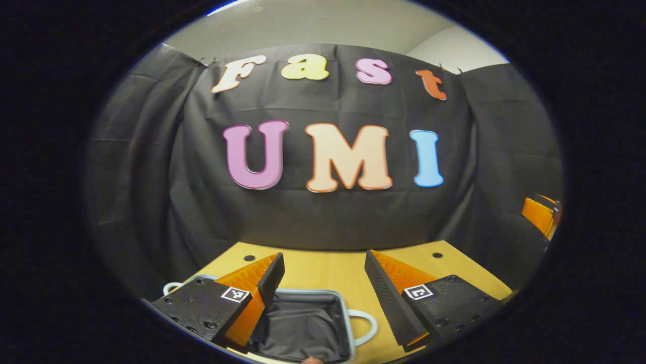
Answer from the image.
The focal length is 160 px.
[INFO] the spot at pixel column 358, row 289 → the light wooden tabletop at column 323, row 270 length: 17 cm
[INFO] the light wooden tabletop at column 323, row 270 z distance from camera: 54 cm
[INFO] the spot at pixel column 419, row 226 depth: 67 cm
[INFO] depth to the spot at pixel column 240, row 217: 68 cm
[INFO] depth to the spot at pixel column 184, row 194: 64 cm
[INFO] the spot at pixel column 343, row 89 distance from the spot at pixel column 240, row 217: 82 cm
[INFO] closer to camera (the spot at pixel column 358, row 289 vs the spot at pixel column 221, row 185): the spot at pixel column 358, row 289
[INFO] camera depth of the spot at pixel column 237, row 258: 57 cm
